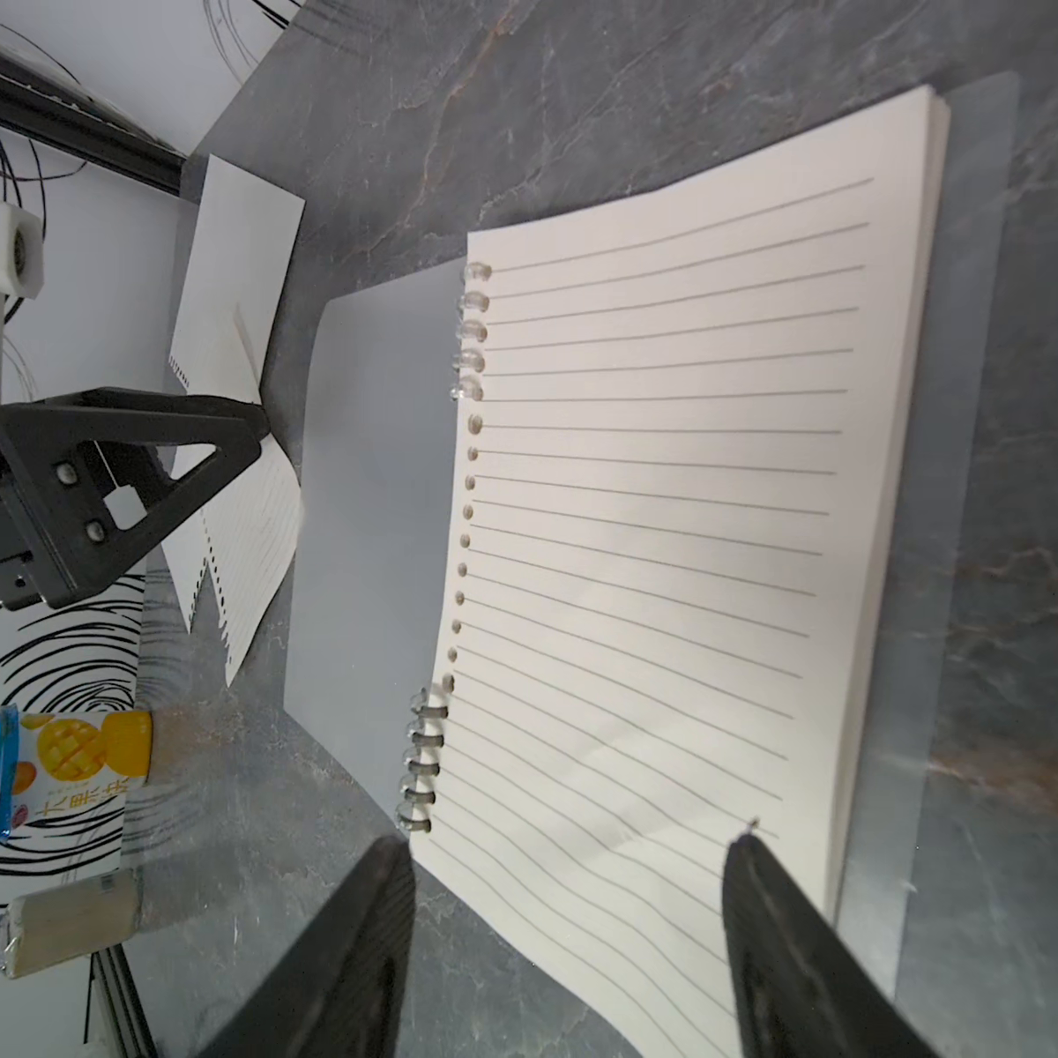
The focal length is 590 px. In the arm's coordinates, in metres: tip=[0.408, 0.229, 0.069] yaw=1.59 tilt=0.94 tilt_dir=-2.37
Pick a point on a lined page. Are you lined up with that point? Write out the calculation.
Lined page: pixel (681, 428)
Going straight down, the gripper lands at: (741, 796)
Offset right in the image ≈ -0.010 m
Offset up in the image ≈ 0.084 m
Image right, in the arm's axes = (cos(yaw), sin(yaw)) = (cos(1.59), sin(1.59)) = (-0.019, 1.000)
Image up, in the arm's axes = (-sin(yaw), cos(yaw)) = (-1.000, -0.019)
Move = offset right × image right + offset up × image up = -0.010 × (-0.019, 1.000) + 0.084 × (-1.000, -0.019) = (-0.084, -0.012) m
New position = tip + move = (0.408, 0.229) + (-0.084, -0.012) = (0.324, 0.217) m
Distance to move = √((-0.084)² + (-0.012)²) = 0.085 m
Lined up (within 0.02 m)? 0.085 ≥ 0.02, so no
